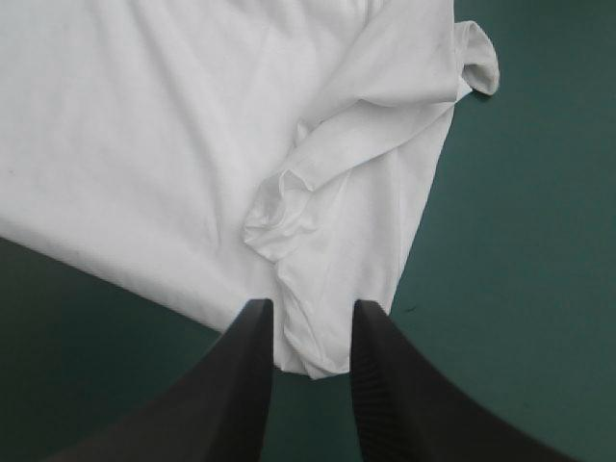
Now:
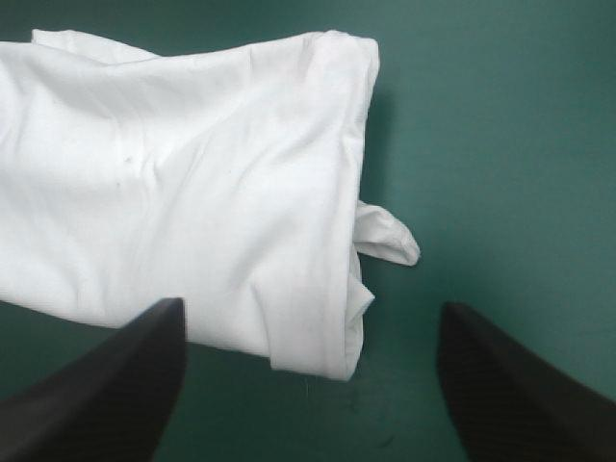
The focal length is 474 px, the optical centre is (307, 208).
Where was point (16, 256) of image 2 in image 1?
[136, 82]
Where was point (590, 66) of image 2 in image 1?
out of view
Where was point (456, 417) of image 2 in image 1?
on the gripper
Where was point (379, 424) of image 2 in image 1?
[415, 302]
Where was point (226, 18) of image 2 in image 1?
out of view
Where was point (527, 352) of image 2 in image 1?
on the gripper
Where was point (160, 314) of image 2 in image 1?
on the gripper
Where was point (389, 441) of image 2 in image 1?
[419, 315]
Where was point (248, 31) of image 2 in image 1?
out of view
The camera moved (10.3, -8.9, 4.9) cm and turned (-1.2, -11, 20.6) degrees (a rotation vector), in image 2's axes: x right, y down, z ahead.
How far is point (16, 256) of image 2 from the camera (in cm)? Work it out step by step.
In image 1: (136, 82)
Lens distortion: small
Without the rotation = (136, 82) rotated by (1.2, 11, -20.6) degrees = (198, 128)
Parallax in x = 198 - 16 = 182 px
Pixels from centre = 198 - 307 = -109 px
Depth = (focal length * move right - pixels from centre * move ahead) / parallax = (474 * 10.3 - (-109) * 4.9) / 182 = (4882.2 - (-534.1)) / 182 = 5416.3 / 182 = 29.8 cm
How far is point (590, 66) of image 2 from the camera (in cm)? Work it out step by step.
In image 1: out of view, so can't triangulate
Depth ~ 23.1 cm
